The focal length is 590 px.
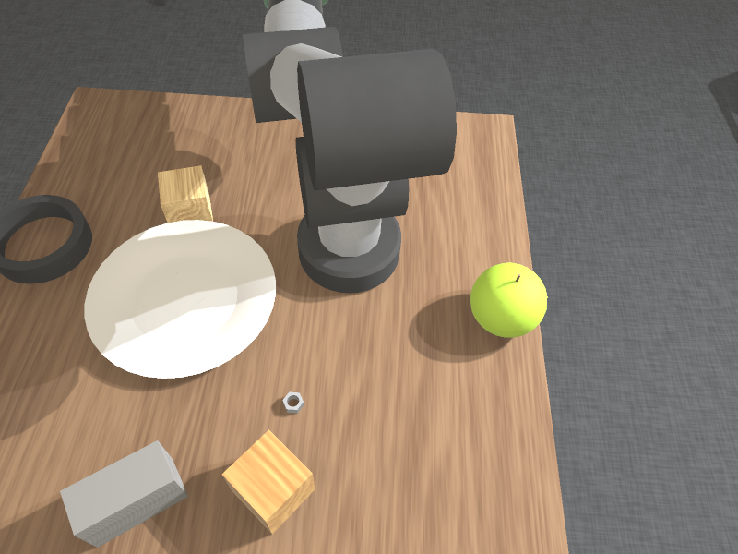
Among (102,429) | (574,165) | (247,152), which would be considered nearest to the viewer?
(102,429)

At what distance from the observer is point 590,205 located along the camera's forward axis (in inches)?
66.51

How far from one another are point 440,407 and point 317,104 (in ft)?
0.99

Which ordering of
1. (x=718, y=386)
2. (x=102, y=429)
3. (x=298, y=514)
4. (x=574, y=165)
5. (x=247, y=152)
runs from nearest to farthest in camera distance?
(x=298, y=514), (x=102, y=429), (x=247, y=152), (x=718, y=386), (x=574, y=165)

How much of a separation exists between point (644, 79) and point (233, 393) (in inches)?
78.69

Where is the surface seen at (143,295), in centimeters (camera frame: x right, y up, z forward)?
(-22.2, -1.8, 57.8)

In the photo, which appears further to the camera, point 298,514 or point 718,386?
point 718,386

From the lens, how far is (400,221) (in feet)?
2.13

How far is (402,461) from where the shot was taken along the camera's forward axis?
19.69 inches

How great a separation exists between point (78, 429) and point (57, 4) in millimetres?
2172

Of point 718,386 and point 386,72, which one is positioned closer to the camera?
point 386,72

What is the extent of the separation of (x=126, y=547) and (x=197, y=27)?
2018 millimetres

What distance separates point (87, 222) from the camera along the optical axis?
2.028 feet

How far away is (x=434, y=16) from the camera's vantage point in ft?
7.18

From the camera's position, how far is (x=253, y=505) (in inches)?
16.94

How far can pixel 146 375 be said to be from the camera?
0.52 meters

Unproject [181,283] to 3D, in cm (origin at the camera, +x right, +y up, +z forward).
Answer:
(-18.8, -0.7, 58.6)

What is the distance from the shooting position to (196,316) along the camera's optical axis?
56.7 centimetres

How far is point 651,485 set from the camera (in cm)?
125.0

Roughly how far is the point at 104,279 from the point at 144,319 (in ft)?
0.19

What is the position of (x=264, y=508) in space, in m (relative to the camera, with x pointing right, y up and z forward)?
(-0.077, -0.169, 0.430)

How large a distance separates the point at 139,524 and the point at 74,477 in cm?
7.1
